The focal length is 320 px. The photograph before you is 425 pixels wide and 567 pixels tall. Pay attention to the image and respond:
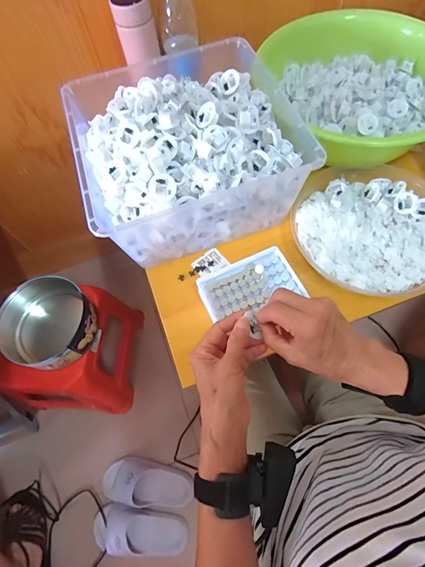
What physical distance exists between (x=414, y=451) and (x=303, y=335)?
0.138 meters

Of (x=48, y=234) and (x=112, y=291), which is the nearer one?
(x=48, y=234)

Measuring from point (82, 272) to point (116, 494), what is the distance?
63.7cm

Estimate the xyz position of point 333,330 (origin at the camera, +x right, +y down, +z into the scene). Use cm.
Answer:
(11.3, 4.3, 29.4)

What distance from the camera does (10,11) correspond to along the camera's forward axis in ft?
1.626

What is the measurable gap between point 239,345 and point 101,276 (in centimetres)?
84.1

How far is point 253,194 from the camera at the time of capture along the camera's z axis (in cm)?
40.8

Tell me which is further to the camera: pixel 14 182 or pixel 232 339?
pixel 14 182

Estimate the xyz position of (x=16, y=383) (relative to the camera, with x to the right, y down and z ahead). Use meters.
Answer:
(-0.413, 0.212, 0.669)

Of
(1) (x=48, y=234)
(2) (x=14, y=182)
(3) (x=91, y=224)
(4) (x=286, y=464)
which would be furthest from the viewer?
(1) (x=48, y=234)

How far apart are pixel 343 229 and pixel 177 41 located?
1.471ft

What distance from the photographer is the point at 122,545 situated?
72.3 cm

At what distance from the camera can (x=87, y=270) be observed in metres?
1.034

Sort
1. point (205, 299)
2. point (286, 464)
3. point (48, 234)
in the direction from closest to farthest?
point (286, 464) → point (205, 299) → point (48, 234)

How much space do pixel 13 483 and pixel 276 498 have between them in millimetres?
857

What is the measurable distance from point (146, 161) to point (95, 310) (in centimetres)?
41.9

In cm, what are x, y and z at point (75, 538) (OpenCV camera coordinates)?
(-36.5, 67.8, 84.3)

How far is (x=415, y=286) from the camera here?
0.449m

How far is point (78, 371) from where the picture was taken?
687 mm

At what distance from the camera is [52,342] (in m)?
0.761

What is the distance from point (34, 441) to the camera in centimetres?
91.2

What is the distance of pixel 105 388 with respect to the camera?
29.35 inches

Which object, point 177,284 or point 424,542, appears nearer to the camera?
point 424,542
